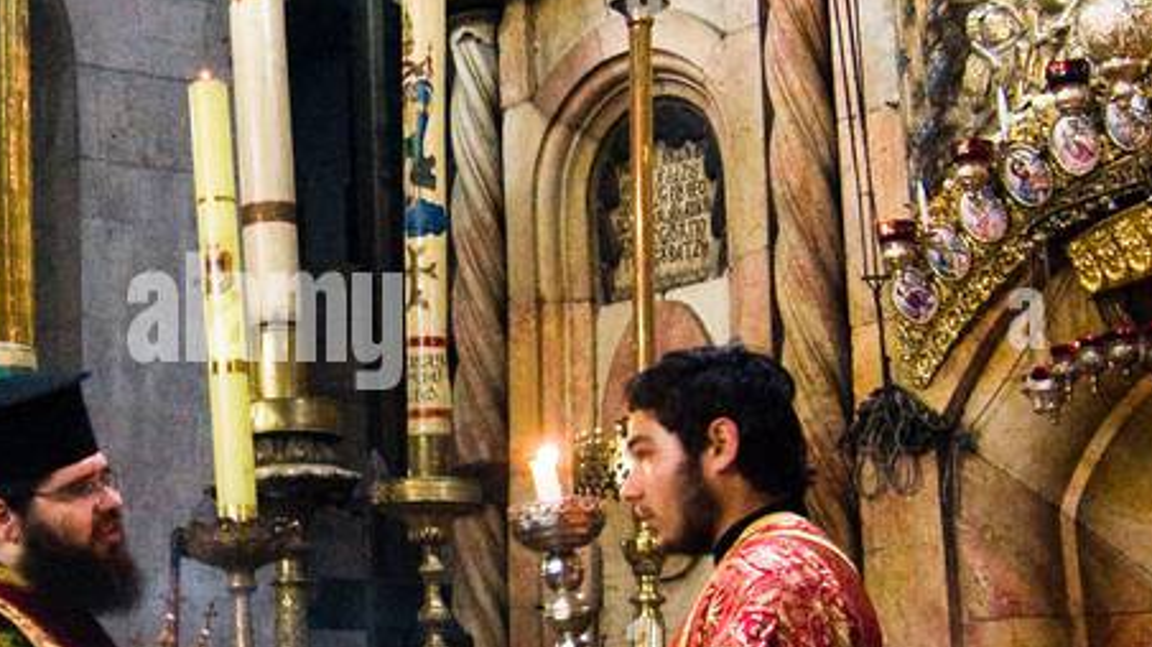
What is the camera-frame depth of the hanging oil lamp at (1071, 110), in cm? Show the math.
Edge pixels: (1074, 56), (1076, 180)
Actual size parallel to the image plane ≈ 31.1 cm
Apparent size = sqrt((1076 - 1074)^2 + (180 - 56)^2) = 124 px
Focal length ≈ 2570 px
Distance from the camera = focal length * actual size / apparent size = 2570 * 31.1 / 124 = 644.6 cm
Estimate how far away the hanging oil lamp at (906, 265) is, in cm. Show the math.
Edge pixels: (894, 220), (924, 326)
Actual size parallel to the image plane ≈ 31.6 cm
Apparent size = sqrt((924 - 894)^2 + (326 - 220)^2) = 110 px
Distance from the camera = focal length * actual size / apparent size = 2570 * 31.6 / 110 = 738.3 cm
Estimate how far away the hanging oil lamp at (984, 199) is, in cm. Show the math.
Edge pixels: (973, 138), (988, 248)
Actual size parallel to the image plane ≈ 30.4 cm
Apparent size = sqrt((988 - 973)^2 + (248 - 138)^2) = 111 px
Distance from the camera = focal length * actual size / apparent size = 2570 * 30.4 / 111 = 703.9 cm
